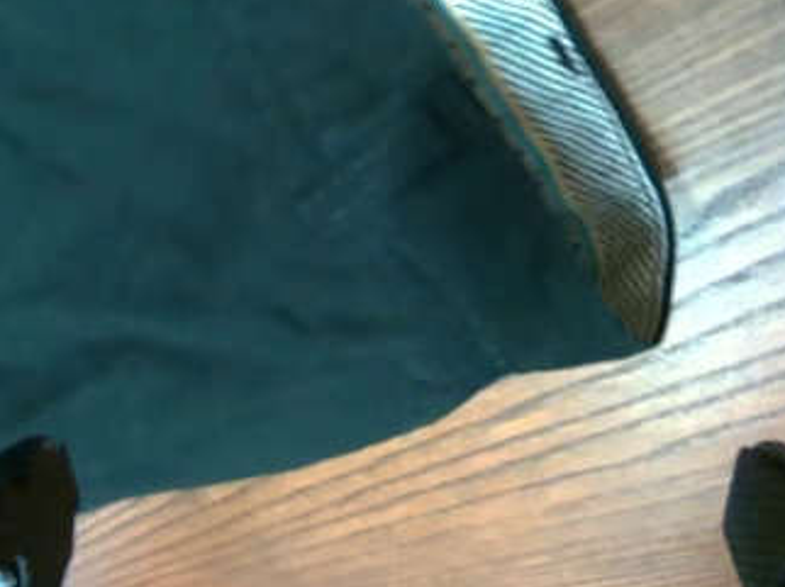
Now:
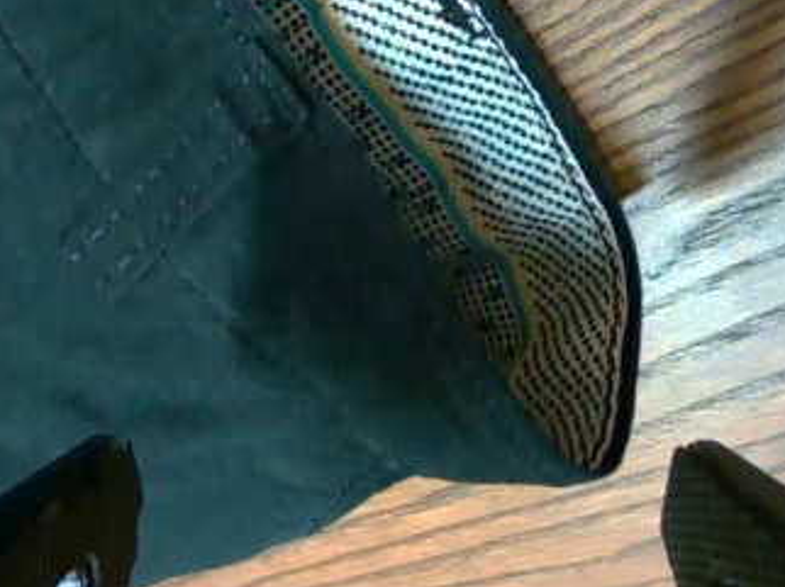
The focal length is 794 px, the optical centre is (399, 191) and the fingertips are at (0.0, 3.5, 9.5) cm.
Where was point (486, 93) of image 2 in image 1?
[580, 110]
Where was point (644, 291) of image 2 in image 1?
[678, 245]
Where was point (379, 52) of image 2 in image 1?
[513, 81]
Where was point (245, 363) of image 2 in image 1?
[412, 287]
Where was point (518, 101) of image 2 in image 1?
[600, 116]
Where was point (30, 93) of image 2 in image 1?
[284, 102]
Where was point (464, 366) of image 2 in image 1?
[571, 286]
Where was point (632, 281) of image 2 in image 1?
[670, 237]
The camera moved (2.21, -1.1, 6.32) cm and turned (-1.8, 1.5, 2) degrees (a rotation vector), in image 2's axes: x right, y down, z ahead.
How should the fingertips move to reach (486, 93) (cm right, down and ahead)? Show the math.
In image 1: (580, 110)
Lens distortion: small
Without the rotation = (580, 110) rotated by (1.8, -1.5, -2) degrees = (556, 79)
Parallax in x = 556 - 486 = 70 px
Pixels from centre = 556 - 399 = 157 px
Depth = (focal length · move right - pixels from centre · move ahead) / parallax = (794 · 2.21 - 157 · 6.32) / 70 = (1754.74 - 992.24) / 70 = 762.5 / 70 = 10.9 cm
Right of the camera = (x - centre x) · depth / focal length = (486 - 399) · 10.9 / 794 = 1.2 cm
Down from the camera = (y - centre y) · depth / focal length = (93 - 191) · 10.9 / 794 = -1.3 cm
From the fingertips = (right, down, depth) - fingertips = (1.2, -1.3, 10.9) - (0.0, 3.5, 9.5) = (1.2, -4.8, 1.4) cm
Is that point where the fingertips would close? no
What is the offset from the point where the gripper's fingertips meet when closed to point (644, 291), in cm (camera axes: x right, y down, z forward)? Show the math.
In image 1: (678, 245)
Lens distortion: small
Without the rotation = (678, 245) rotated by (1.8, -1.5, -2) degrees = (656, 210)
Parallax in y = 210 - 291 = -81 px
Pixels from centre = 210 - 191 = 19 px
Depth = (focal length · move down - pixels from centre · move ahead) / parallax = (794 · (-1.1) - 19 · 6.32) / (-81) = (-873.4 - 120.08) / (-81) = -993.48 / (-81) = 12.3 cm
Right of the camera = (x - centre x) · depth / focal length = (644 - 399) · 12.3 / 794 = 3.8 cm
Down from the camera = (y - centre y) · depth / focal length = (291 - 191) · 12.3 / 794 = 1.5 cm
From the fingertips = (right, down, depth) - fingertips = (3.8, 1.5, 12.3) - (0.0, 3.5, 9.5) = (3.8, -2.0, 2.8) cm
Is that point where the fingertips would close? no
